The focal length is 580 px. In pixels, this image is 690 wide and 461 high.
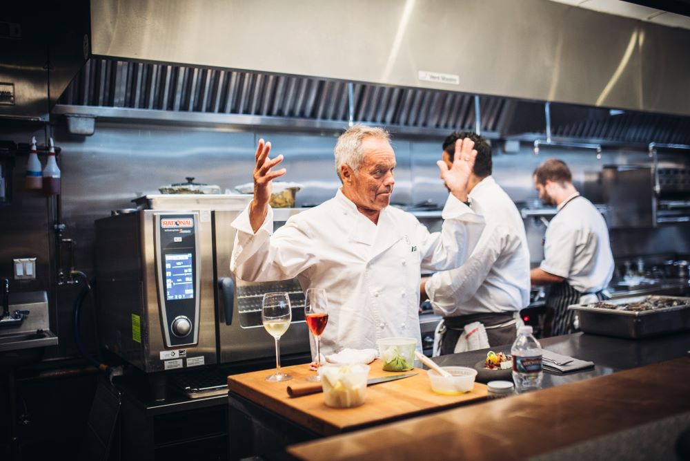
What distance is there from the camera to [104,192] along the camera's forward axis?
3.63m

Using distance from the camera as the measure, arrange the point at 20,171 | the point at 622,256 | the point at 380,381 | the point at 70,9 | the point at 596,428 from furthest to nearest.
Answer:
the point at 622,256, the point at 20,171, the point at 70,9, the point at 380,381, the point at 596,428

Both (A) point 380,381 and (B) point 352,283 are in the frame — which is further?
(B) point 352,283

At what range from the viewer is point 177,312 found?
2707mm

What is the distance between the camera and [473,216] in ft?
8.50

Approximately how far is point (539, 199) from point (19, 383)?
15.2 feet

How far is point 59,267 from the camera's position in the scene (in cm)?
348

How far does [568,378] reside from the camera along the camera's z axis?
6.12ft

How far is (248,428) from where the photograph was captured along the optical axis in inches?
69.0

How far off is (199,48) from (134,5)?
0.30 meters

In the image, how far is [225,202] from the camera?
299 cm

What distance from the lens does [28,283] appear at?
3.42 m

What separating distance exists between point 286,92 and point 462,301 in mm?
2074

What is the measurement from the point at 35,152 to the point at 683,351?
336 centimetres

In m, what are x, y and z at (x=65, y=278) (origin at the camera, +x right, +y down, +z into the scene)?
(-1.68, 0.29, 3.49)

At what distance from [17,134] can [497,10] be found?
290cm

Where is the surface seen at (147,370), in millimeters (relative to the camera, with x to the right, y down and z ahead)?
(-895, 634, 2623)

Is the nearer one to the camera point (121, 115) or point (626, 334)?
point (626, 334)

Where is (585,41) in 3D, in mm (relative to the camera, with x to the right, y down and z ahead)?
(1517, -1193, 3654)

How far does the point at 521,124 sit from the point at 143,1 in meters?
3.79

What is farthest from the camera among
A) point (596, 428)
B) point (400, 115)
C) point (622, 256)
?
point (622, 256)

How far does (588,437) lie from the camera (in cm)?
108

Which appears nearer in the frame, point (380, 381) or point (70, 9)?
point (380, 381)
